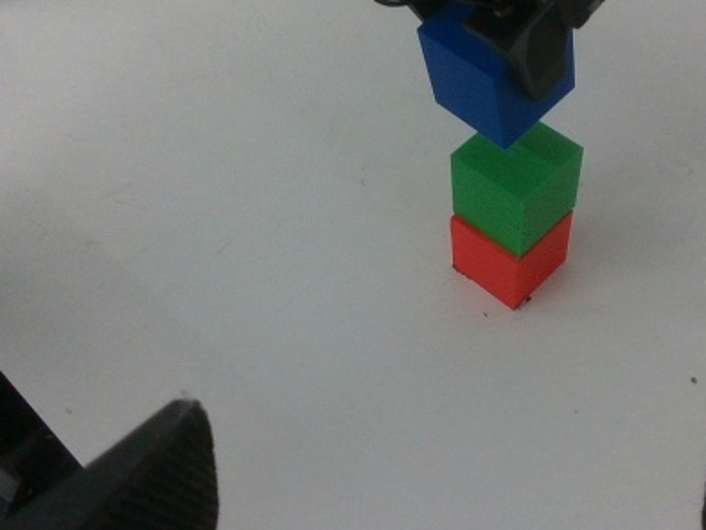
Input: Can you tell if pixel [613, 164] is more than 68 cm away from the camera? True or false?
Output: False
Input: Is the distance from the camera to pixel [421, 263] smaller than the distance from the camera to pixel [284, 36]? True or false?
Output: True
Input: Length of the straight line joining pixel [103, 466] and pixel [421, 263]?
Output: 41.1 cm
